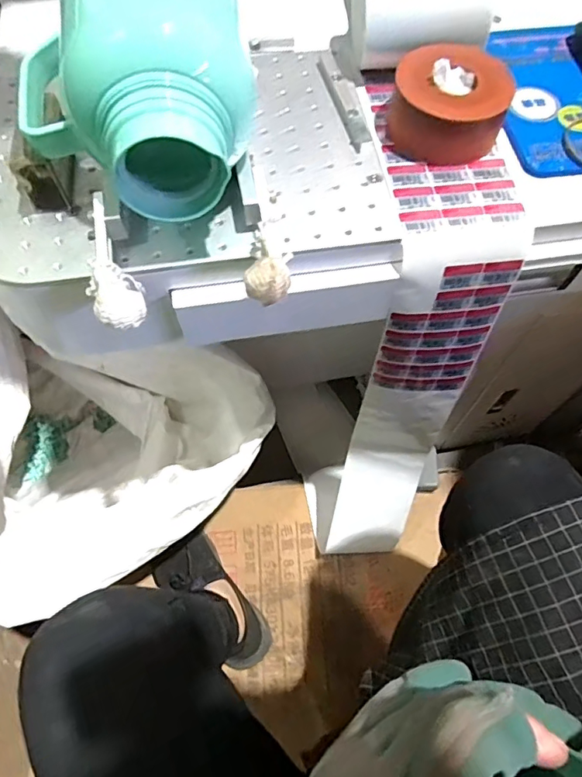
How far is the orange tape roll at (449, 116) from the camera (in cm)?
43.8
